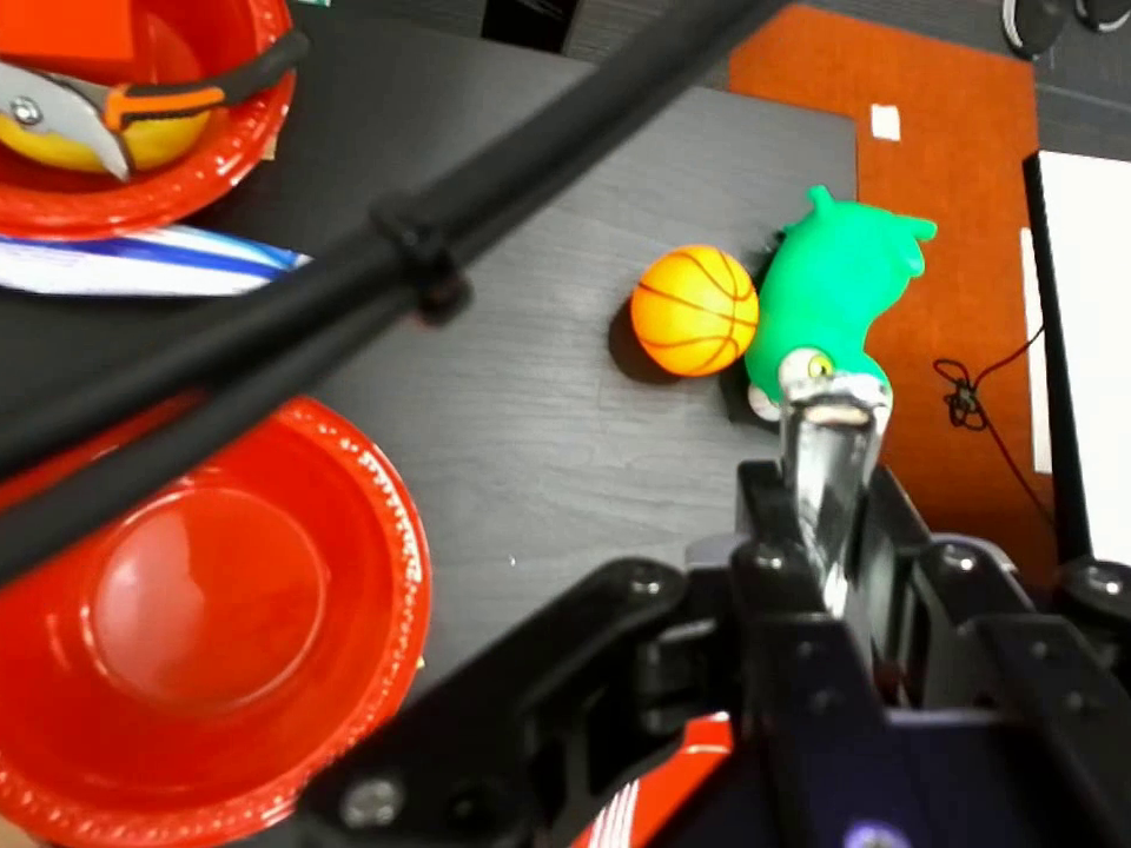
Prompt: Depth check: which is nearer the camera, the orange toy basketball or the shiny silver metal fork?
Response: shiny silver metal fork

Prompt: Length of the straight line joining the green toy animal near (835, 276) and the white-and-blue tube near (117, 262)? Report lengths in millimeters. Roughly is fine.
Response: 323

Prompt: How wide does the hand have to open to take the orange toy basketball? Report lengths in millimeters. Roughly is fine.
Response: 63

